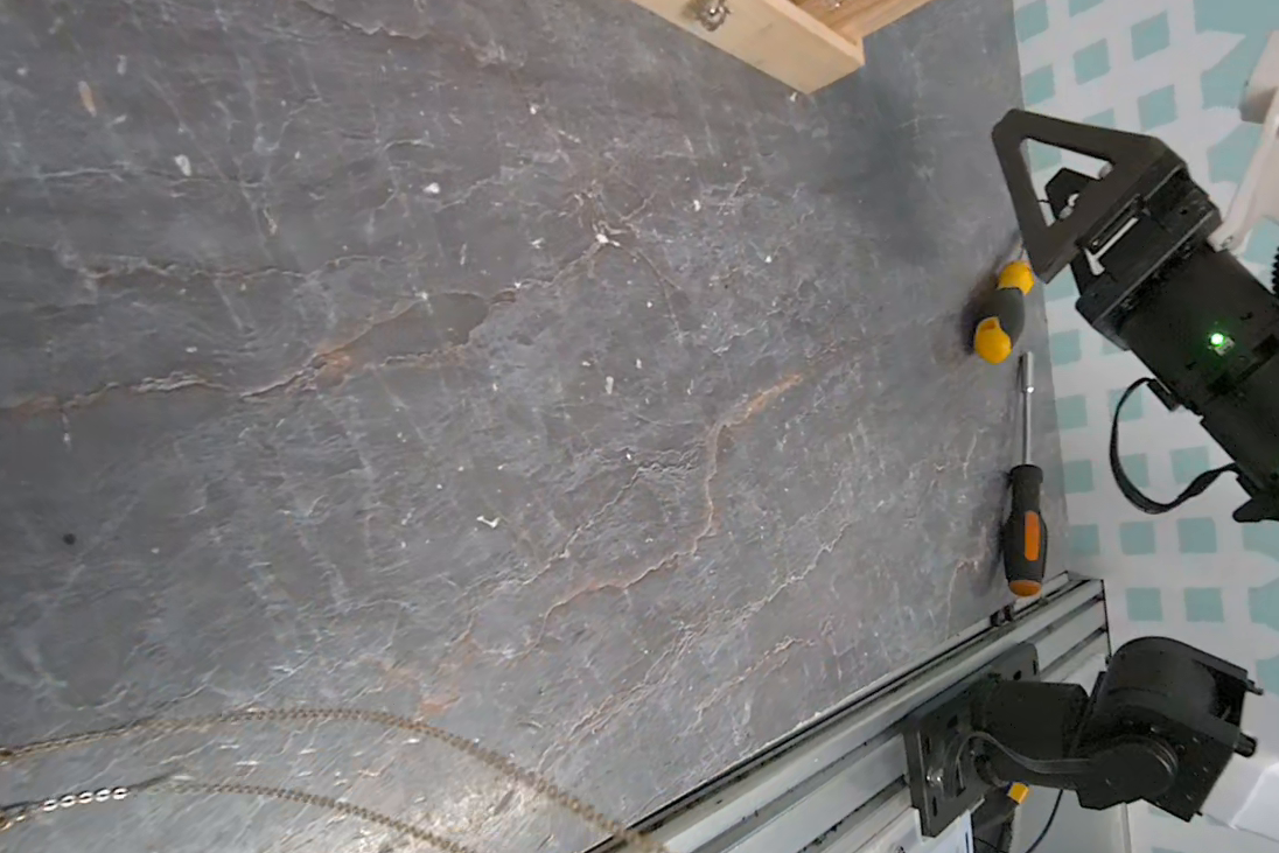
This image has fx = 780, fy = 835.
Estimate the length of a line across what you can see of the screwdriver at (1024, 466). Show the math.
Real span ≈ 19.8 cm
Edge pixels: (1024, 354), (1024, 596)
Apparent span = 596 - 354 = 242 px
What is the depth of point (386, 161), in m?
0.245
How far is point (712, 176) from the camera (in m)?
0.365
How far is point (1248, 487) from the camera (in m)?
0.373
